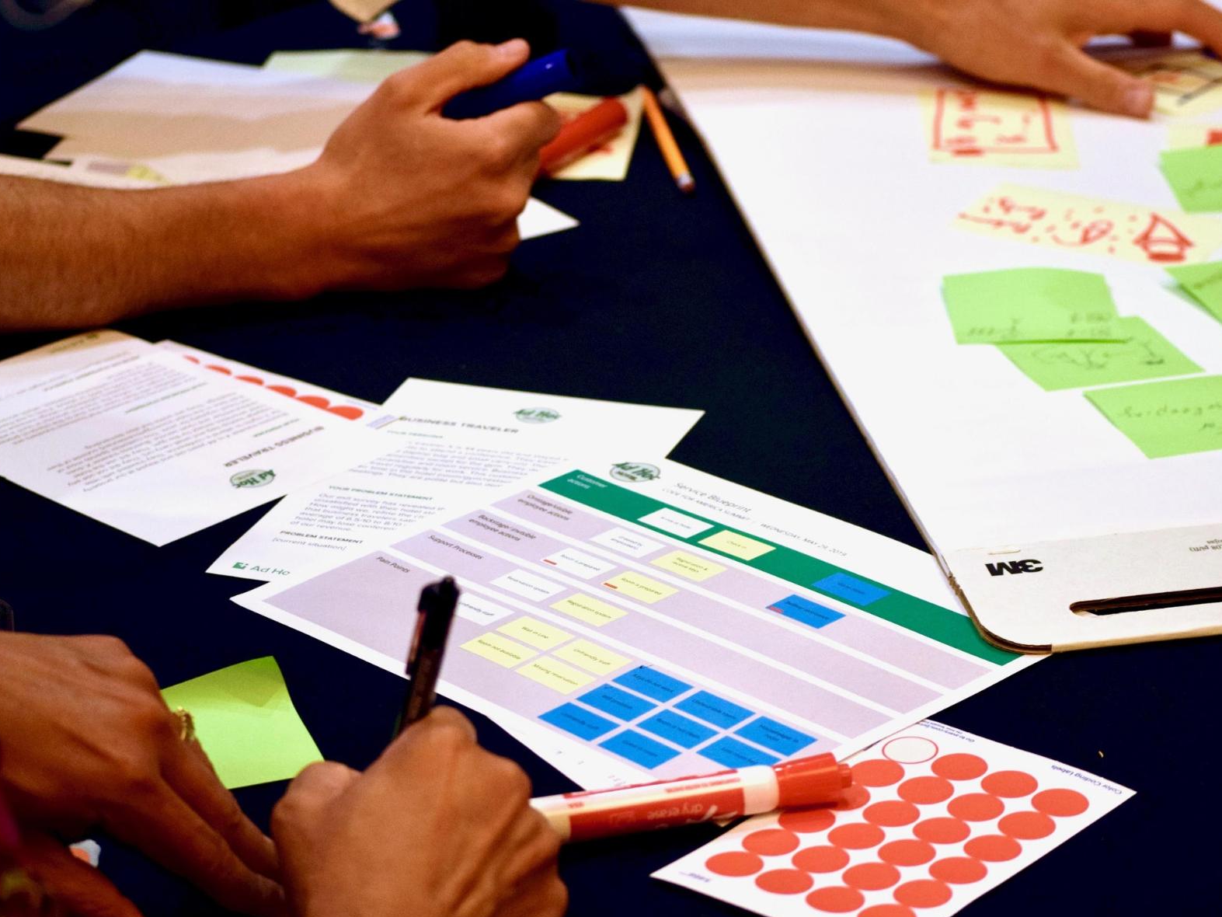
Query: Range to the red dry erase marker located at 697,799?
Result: about 32.9 inches
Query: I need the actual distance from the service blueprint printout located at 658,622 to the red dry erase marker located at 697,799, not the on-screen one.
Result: about 4.8 inches
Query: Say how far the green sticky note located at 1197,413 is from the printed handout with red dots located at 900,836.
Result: about 13.0 inches
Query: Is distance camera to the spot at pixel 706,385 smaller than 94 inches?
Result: yes
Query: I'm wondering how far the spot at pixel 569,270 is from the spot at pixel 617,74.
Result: about 11.2 inches
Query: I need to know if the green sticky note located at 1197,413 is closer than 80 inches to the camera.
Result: yes
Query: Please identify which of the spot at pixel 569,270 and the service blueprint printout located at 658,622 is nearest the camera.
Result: the service blueprint printout located at 658,622
